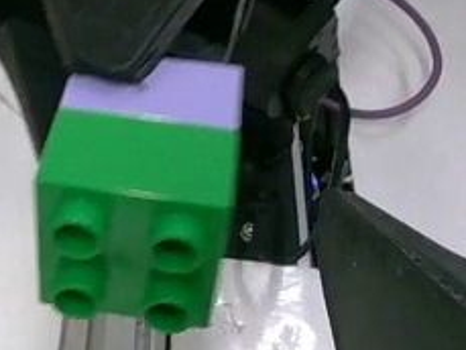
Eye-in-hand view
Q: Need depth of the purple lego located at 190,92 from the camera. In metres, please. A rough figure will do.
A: About 0.15 m.
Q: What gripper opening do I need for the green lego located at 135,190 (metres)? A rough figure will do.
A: About 0.03 m.
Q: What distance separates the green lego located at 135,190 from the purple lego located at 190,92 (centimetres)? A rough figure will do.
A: About 3 cm.
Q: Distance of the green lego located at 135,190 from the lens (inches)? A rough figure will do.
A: About 5 in.
